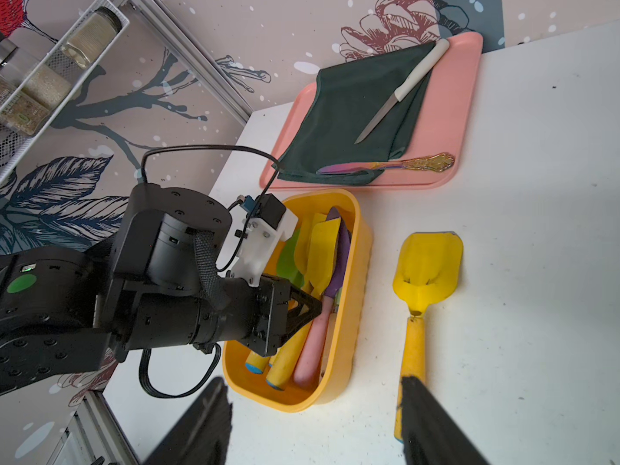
Input: Give me the in-plane correction for aiming the gripper at the tray seen at (444, 111). No need to be exact. Answer in a sentence.
Output: You'd go 0.19 m right and 0.04 m up.
Input: What's the remaining forward stroke to the pink handle seen at (305, 374)? No need to be exact. Tell me briefly.
Output: Around 0.16 m to go.
Input: How close are the fingertips to the yellow shovel seen at (433, 251), distance-wise? No need to be exact. Tell me briefly.
Output: Around 0.27 m, I'd say.
Input: the depth at the tray seen at (444, 111)? No need to be exact. Tell me briefly.
Output: About 0.42 m.
